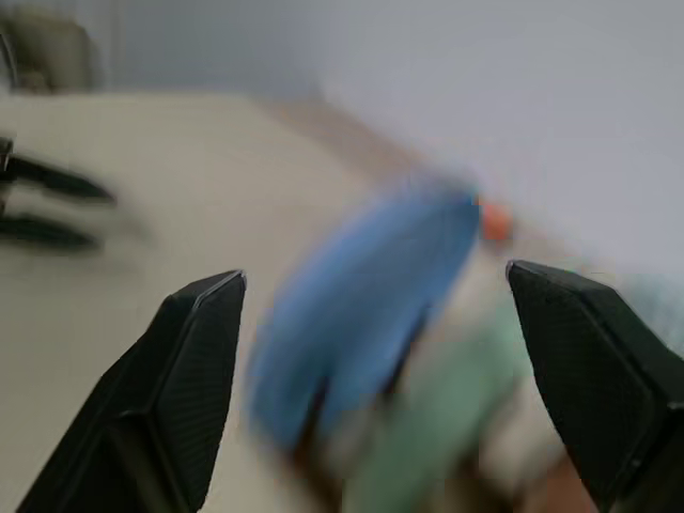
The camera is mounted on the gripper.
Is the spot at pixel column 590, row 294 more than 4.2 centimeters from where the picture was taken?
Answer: yes
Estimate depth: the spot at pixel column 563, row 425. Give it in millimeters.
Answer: 78 millimeters
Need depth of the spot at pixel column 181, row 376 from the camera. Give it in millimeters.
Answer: 64 millimeters
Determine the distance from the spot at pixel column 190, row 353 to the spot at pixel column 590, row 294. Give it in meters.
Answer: 0.069 meters
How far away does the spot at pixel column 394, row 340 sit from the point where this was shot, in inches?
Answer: 11.3 inches
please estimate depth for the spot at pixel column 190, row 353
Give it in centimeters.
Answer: 6.7 centimeters
